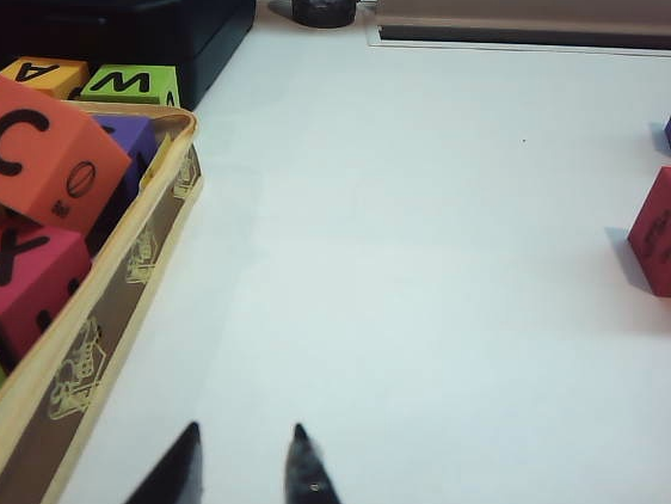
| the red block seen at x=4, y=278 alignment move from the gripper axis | 4.2 inches left / 1.6 inches down |
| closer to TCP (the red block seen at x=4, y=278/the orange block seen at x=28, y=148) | The red block |
